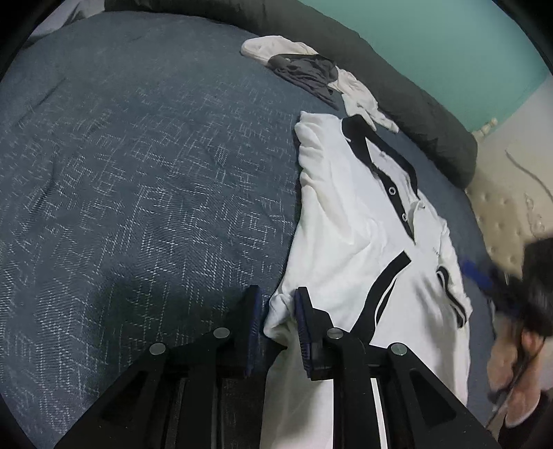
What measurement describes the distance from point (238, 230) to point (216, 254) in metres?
0.024

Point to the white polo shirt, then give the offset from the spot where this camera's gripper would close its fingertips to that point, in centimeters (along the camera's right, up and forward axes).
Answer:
[348, 238], offset (6.2, 3.0, 4.3)

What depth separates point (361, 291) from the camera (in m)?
0.157

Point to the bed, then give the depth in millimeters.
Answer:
(138, 173), 120 millimeters

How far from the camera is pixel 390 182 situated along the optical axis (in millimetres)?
286

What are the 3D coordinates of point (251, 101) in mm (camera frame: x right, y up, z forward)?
(-30, 166, 230)

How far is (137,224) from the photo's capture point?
106 millimetres

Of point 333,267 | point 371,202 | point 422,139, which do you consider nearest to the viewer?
point 333,267

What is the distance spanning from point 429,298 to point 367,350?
24.2 centimetres

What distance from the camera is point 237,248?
0.133m

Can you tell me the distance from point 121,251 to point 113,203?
0.033 metres

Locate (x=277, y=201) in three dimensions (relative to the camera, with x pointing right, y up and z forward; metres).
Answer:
(0.001, 0.024, 0.168)

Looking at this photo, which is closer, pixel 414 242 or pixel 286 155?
pixel 286 155

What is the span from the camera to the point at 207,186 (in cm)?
14.3

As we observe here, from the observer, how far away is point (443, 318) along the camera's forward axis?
0.228 m

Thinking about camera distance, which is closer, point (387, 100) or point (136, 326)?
point (136, 326)

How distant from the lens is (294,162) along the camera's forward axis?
205 millimetres

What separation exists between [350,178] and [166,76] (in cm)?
25.5

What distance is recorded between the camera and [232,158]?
0.167m
